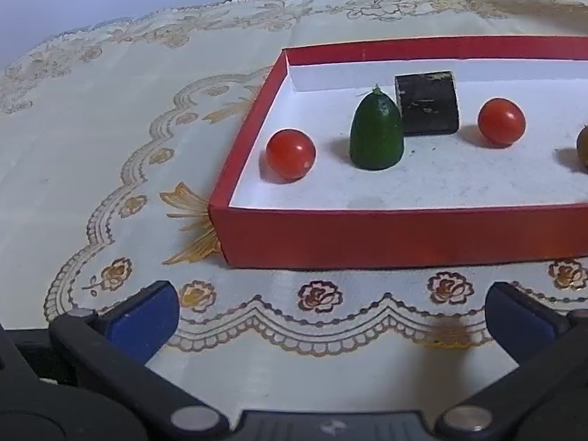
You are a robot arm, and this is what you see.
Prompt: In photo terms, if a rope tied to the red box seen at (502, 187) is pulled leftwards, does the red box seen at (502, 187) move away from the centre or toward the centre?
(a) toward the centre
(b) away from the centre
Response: a

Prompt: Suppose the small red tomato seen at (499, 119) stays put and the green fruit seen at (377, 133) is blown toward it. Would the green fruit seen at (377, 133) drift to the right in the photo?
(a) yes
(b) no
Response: a

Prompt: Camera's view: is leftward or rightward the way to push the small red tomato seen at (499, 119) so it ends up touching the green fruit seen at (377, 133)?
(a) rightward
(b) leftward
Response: b

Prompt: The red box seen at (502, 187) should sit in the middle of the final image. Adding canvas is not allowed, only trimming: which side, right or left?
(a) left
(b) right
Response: a

